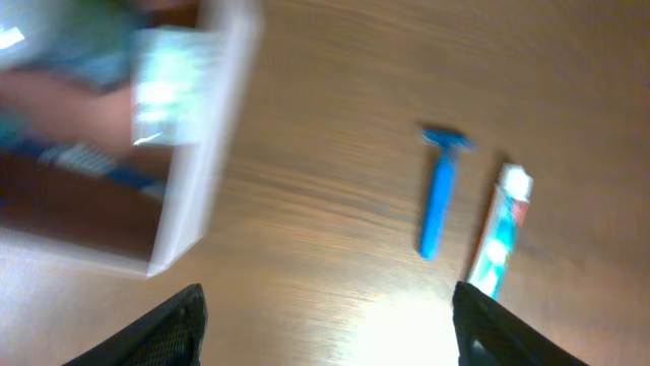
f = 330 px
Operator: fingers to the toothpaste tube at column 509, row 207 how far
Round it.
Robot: 10 in
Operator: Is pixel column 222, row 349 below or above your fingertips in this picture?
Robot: below
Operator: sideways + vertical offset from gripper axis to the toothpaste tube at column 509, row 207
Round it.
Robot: right 6 in, down 3 in
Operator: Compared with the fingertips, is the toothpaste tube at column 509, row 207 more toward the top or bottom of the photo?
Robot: top
